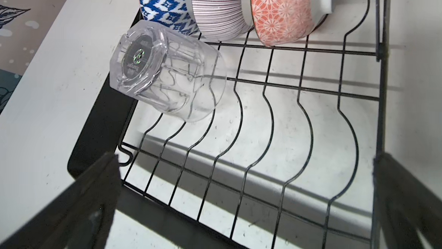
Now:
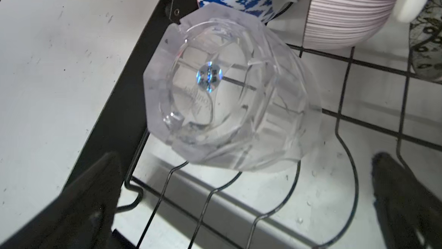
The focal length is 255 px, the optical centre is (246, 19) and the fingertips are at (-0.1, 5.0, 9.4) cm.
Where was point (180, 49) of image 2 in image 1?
[127, 46]
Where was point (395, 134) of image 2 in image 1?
[263, 83]
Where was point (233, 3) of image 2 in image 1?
[164, 20]
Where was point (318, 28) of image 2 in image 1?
[204, 26]
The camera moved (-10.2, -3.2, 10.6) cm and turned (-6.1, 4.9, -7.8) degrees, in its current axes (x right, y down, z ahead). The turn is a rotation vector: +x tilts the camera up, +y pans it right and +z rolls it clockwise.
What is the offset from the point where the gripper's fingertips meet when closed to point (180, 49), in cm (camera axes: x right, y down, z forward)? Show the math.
In image 1: (127, 46)
Lens distortion: small
Corrected for the turn = (127, 46) rotated by (6.1, -4.9, 7.8) degrees = (99, 1)
Parallax in x = 99 − 180 = -81 px
Pixels from centre = 99 − 246 = -147 px
Depth = (focal length × move right − pixels from centre × move ahead) ÷ parallax = (255 × (-10.2) − (-147) × 10.6) ÷ (-81) = (-2601 − (-1558.2)) ÷ (-81) = -1042.8 ÷ (-81) = 12.9 cm
Right of the camera = (x − centre x) × depth ÷ focal length = (180 − 246) × 12.9 ÷ 255 = -3.3 cm
Down from the camera = (y − centre y) × depth ÷ focal length = (49 − 19) × 12.9 ÷ 255 = 1.5 cm
From the fingertips = (right, down, depth) − fingertips = (-3.3, 1.5, 12.9) − (-0.1, 5.0, 9.4) = (-3.2, -3.5, 3.5) cm
Between the fingers? no
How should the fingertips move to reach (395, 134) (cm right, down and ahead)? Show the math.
In image 1: (263, 83)
Lens distortion: small
Corrected for the turn = (263, 83) rotated by (6.1, -4.9, 7.8) degrees = (234, 55)
Parallax in x = 234 − 395 = -161 px
Pixels from centre = 234 − 246 = -12 px
Depth = (focal length × move right − pixels from centre × move ahead) ÷ parallax = (255 × (-10.2) − (-12) × 10.6) ÷ (-161) = (-2601 − (-127.2)) ÷ (-161) = -2473.8 ÷ (-161) = 15.4 cm
Right of the camera ≈ 9.1 cm
Down from the camera ≈ 6.5 cm
From the fingertips = (right, down, depth) − fingertips = (9.1, 6.5, 15.4) − (-0.1, 5.0, 9.4) = (9.2, 1.5, 6.0) cm
Between the fingers? no
